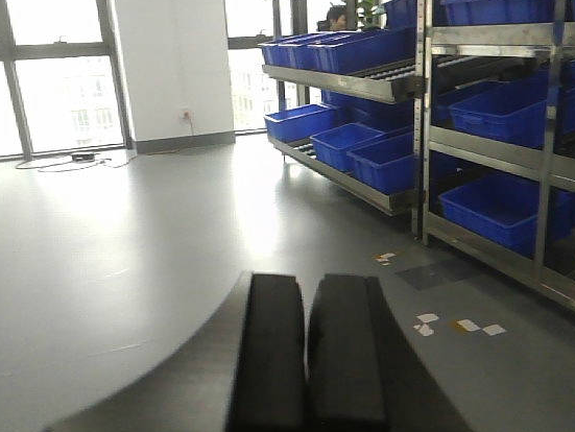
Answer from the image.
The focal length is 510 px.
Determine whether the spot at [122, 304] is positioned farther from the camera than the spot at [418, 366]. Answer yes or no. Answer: yes
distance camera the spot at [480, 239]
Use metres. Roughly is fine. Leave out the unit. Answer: 2.1
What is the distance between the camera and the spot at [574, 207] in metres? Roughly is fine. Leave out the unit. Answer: 1.9
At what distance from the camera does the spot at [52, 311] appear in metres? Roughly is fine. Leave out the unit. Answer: 1.9
